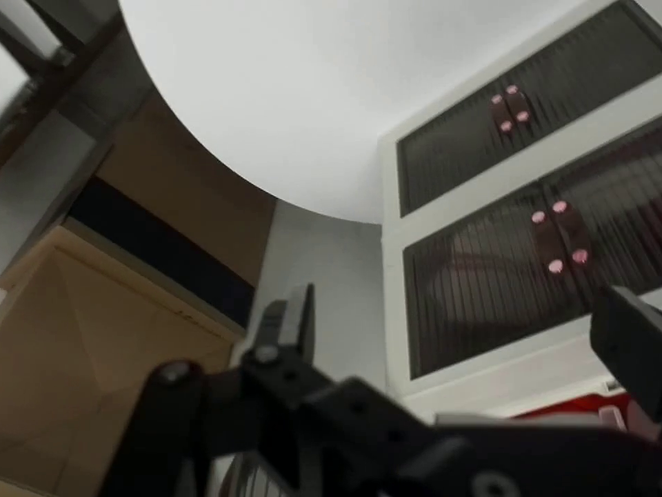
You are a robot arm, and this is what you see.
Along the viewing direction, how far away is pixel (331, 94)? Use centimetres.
86.6 centimeters.

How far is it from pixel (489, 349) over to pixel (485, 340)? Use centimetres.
1.2 centimeters.

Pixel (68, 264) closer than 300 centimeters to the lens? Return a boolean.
True

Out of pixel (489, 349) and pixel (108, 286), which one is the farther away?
Pixel (108, 286).

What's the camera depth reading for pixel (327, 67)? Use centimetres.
83.3 centimeters.

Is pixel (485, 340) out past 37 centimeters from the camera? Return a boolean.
True

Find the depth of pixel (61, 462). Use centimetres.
108.8 centimeters.

